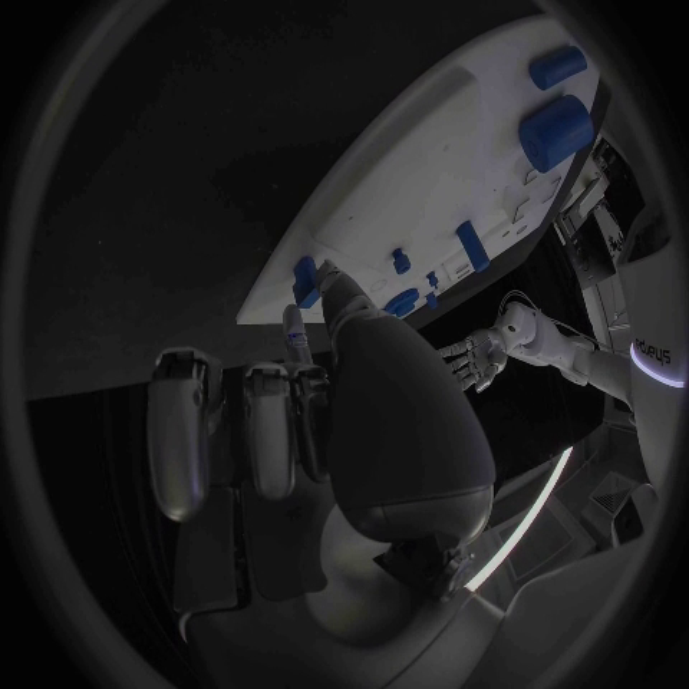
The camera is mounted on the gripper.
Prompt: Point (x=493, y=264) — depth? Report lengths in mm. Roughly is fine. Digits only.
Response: 373

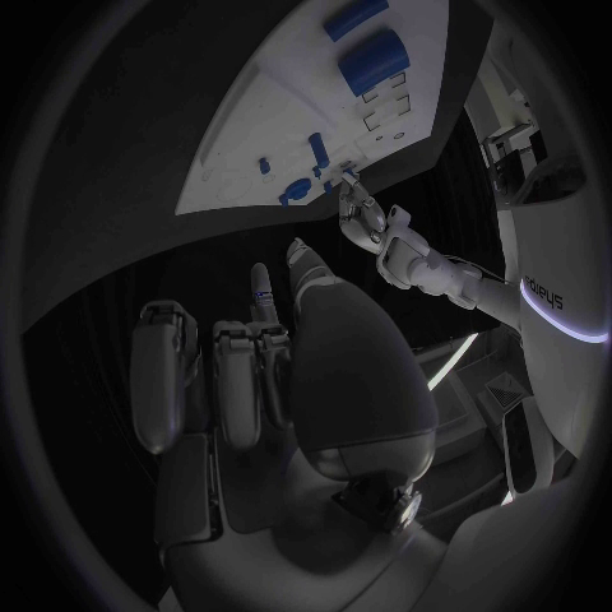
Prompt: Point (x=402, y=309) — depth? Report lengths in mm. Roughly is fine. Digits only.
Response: 1109

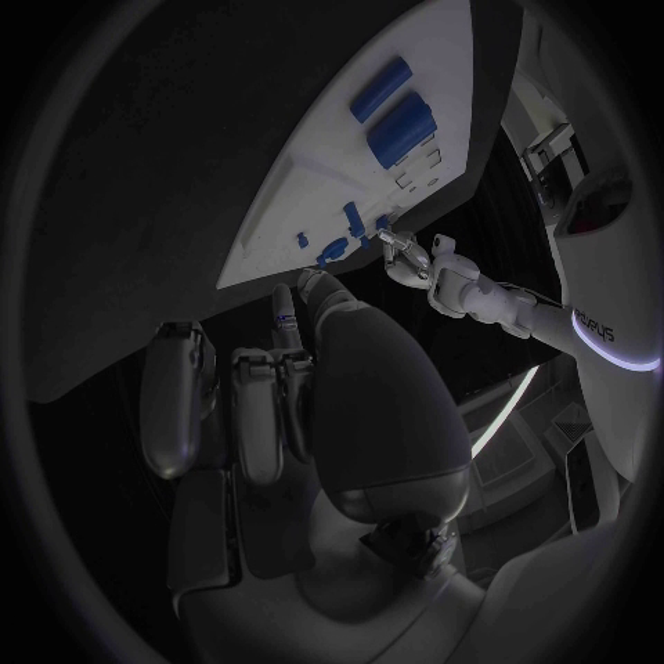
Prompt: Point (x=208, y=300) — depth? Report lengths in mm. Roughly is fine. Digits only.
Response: 305

